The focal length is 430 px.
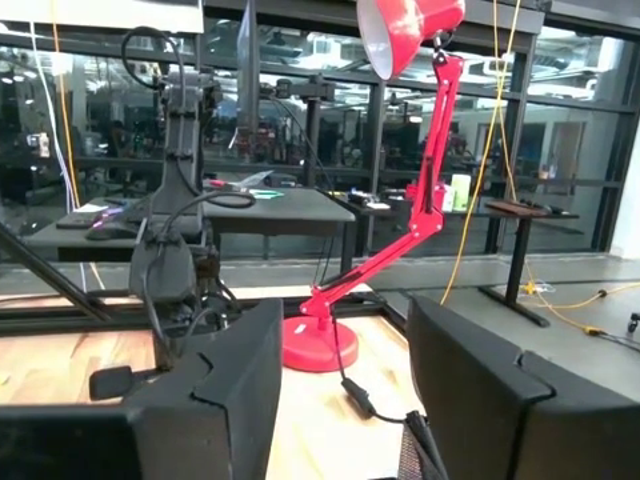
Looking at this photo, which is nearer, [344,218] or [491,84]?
[344,218]

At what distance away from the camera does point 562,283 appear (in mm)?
3988

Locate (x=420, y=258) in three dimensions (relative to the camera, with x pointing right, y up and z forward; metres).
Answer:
(0.994, -0.179, 4.306)

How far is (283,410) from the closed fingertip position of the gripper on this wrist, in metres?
0.477

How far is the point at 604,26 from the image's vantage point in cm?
451.7

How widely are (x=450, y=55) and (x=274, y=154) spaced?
10.021 ft

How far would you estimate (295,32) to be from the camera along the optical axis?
3620 mm

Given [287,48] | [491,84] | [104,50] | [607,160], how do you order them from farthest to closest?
[607,160] → [491,84] → [287,48] → [104,50]

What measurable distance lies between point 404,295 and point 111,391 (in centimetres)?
309.0

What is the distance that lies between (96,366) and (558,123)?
210.25 inches

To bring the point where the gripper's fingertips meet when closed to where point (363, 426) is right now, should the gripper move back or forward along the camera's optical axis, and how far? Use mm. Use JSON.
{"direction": "forward", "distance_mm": 417}

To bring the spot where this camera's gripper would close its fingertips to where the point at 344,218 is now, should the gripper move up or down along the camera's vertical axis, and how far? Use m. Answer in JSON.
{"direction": "up", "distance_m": 0.076}

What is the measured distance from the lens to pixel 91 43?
122.77 inches

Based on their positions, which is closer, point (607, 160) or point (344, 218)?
point (344, 218)

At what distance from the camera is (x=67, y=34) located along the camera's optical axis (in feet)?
10.034

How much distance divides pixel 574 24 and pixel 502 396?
555.4 centimetres

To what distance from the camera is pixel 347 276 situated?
2.282 feet

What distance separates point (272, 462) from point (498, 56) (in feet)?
13.864

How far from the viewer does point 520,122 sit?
4.356 metres

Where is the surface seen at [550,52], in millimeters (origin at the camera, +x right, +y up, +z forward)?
(2418, 1974, 4564)

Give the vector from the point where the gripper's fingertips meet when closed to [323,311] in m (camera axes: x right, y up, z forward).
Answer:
(-0.003, -0.097, 0.593)

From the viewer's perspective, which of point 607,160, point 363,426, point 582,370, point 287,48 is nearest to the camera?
point 363,426

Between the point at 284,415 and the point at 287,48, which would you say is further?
the point at 287,48

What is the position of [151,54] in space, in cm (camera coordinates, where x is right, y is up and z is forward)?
(-119.9, 131.9, 302.1)

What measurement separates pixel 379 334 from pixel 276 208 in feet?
1.700

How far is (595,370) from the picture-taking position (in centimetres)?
249.0

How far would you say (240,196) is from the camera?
1.261m
